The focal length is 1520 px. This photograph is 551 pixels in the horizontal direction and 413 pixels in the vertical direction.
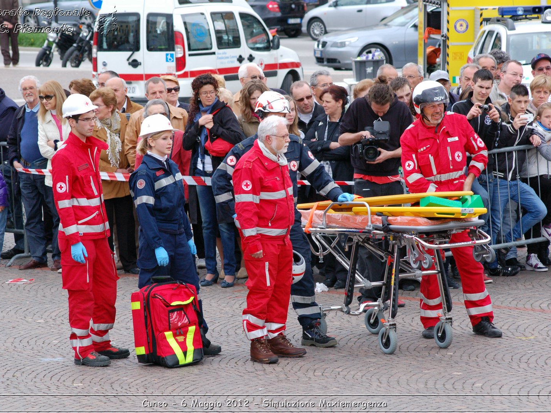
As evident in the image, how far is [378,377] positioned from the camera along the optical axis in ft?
36.3

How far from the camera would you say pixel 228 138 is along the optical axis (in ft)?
52.5

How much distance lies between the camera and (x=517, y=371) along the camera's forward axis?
36.4 ft

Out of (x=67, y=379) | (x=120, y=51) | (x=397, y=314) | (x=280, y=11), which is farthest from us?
(x=280, y=11)

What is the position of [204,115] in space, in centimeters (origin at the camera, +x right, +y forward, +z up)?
(-76, 1620, 97)

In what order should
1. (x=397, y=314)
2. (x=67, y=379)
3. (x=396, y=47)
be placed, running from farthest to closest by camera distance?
(x=396, y=47)
(x=397, y=314)
(x=67, y=379)

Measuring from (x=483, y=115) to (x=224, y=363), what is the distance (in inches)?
212

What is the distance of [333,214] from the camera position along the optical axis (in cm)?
1236

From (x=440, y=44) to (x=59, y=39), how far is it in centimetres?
1628

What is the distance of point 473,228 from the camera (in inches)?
460

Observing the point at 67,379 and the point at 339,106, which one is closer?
the point at 67,379

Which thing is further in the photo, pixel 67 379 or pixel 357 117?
pixel 357 117

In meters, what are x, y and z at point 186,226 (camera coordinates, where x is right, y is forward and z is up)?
(-0.73, 12.51, -0.16)

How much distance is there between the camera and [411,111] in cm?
1737

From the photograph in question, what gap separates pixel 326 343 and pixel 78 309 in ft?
7.00

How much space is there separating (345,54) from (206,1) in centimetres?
1033

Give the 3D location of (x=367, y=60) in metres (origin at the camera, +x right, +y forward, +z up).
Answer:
(1.80, 29.78, 2.86)

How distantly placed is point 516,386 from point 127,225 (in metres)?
7.96

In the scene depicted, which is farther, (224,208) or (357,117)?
(357,117)

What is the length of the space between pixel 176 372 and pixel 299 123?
6.08 metres

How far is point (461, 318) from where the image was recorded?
13.9 meters

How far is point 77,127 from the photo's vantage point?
11.9 meters

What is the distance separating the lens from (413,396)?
33.5ft
